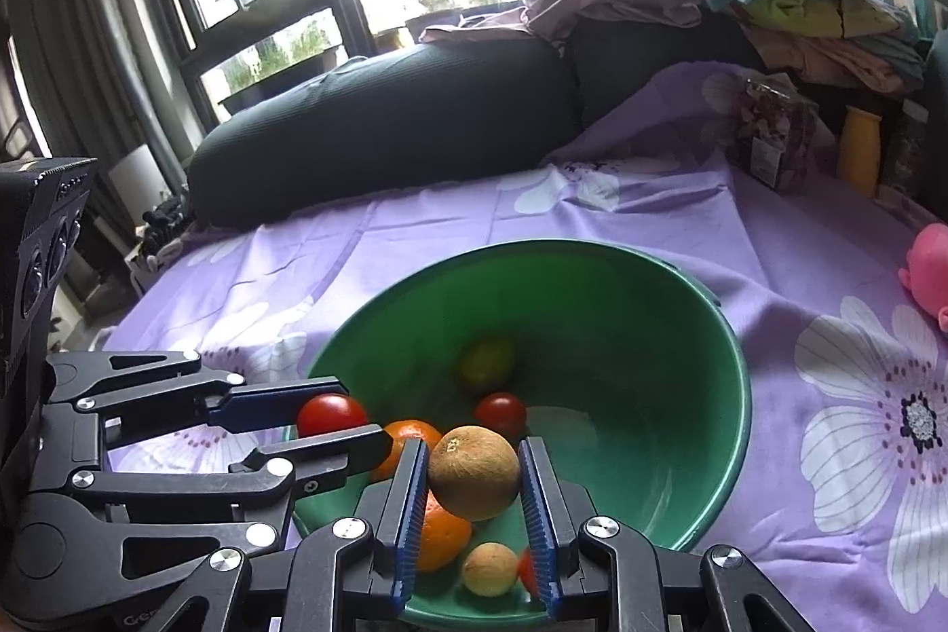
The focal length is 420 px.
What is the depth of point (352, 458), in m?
0.136
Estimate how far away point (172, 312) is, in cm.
48.4
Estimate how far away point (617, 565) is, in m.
0.066
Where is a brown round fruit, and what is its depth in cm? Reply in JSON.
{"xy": [474, 472], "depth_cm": 10.6}
